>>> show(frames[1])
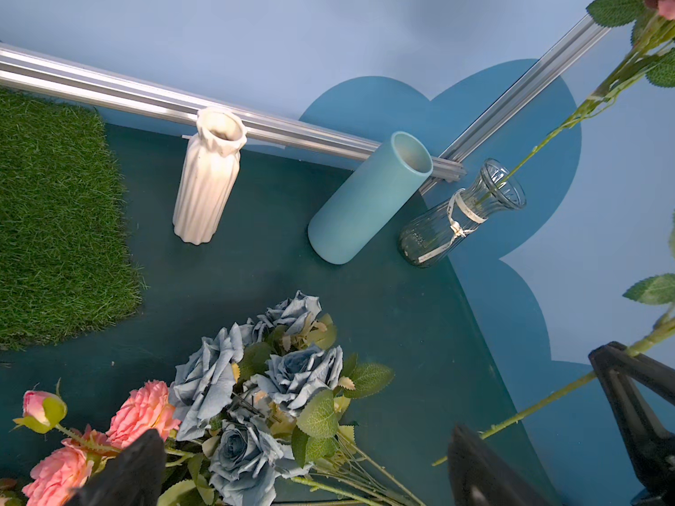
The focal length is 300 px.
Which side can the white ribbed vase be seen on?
left
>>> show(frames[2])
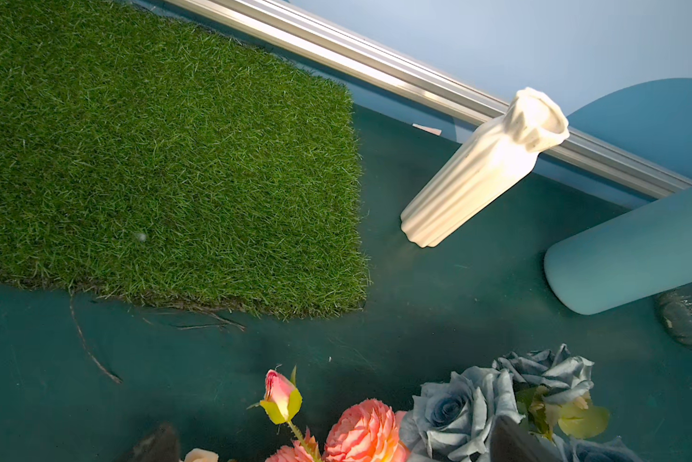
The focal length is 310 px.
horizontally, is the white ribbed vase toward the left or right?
right
